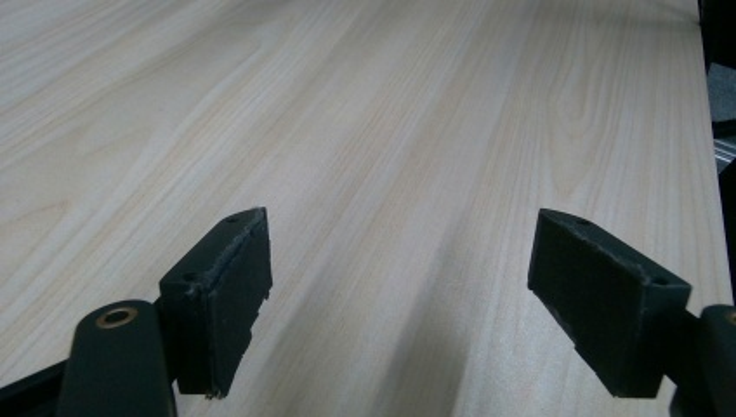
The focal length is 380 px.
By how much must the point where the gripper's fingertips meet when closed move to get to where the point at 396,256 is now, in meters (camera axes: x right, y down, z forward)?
(0.001, 0.010, 0.025)

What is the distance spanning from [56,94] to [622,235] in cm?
24.6

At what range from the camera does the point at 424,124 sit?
0.175 meters

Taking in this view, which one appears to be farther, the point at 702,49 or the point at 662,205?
the point at 702,49

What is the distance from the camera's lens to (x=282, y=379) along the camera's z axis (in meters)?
0.113

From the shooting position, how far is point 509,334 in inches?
5.01

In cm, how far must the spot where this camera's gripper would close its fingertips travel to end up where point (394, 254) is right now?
2.7

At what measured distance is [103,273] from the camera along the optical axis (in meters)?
0.123

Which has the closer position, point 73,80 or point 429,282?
point 429,282

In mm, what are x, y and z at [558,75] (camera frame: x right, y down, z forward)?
(104, -73, 206)

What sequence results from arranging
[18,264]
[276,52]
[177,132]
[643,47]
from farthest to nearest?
[643,47] → [276,52] → [177,132] → [18,264]

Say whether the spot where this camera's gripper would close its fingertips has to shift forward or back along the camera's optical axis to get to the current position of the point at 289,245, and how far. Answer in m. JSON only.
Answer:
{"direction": "forward", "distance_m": 0.022}

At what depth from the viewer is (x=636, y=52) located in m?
0.227

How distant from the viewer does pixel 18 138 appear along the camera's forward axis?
5.78 inches

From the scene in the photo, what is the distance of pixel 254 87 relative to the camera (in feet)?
0.576

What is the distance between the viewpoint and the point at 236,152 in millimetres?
155

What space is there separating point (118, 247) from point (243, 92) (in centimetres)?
8.5

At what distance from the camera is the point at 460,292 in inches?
5.25

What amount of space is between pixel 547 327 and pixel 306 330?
0.082 m

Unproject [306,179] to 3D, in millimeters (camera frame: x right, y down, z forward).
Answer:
(-25, -12, 152)

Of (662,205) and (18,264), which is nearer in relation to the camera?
(18,264)

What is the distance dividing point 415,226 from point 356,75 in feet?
0.289

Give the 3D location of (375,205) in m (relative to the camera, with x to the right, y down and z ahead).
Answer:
(0.003, -0.001, 0.149)

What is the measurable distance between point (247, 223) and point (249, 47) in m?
0.142

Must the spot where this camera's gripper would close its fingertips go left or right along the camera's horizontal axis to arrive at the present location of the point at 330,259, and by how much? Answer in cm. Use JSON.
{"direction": "left", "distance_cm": 2.3}

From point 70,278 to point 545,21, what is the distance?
27.5 centimetres

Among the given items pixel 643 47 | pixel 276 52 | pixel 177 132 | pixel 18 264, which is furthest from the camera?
pixel 643 47
